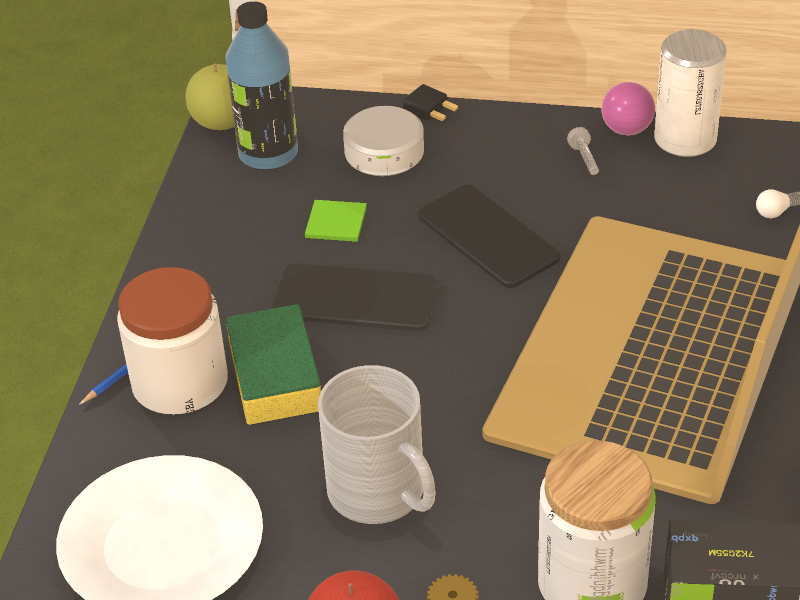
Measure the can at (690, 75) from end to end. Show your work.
Physical size ≈ 13.4 cm
Opposite edges: (683, 156), (695, 29)
Size in pixels = √((695 - 683)² + (156 - 29)²) = 128 px
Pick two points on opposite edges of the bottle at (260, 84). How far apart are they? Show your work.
Physical size ≈ 6.4 cm
Opposite edges: (229, 88), (290, 81)
Size in pixels = √((290 - 229)² + (88 - 81)²) = 61 px
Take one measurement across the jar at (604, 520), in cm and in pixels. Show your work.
Physical size ≈ 8.7 cm
Opposite edges: (539, 519), (652, 522)
Size in pixels = √((652 - 539)² + (522 - 519)²) = 113 px
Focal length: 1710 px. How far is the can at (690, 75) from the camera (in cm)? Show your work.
Depth = focal length × physical size / size in pixels = 1710 × 13.4 / 128 = 179.0 cm
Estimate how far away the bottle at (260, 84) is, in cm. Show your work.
Depth = focal length × physical size / size in pixels = 1710 × 6.4 / 61 = 179.4 cm
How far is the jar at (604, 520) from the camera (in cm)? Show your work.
Depth = focal length × physical size / size in pixels = 1710 × 8.7 / 113 = 131.7 cm
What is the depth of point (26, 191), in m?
3.289
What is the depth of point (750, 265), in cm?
166.4
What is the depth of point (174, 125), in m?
3.423
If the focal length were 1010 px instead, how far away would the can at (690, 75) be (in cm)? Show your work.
Depth = focal length × physical size / size in pixels = 1010 × 13.4 / 128 = 105.7 cm
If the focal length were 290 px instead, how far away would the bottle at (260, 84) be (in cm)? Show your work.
Depth = focal length × physical size / size in pixels = 290 × 6.4 / 61 = 30.4 cm
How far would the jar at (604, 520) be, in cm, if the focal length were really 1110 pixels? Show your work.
Depth = focal length × physical size / size in pixels = 1110 × 8.7 / 113 = 85.5 cm
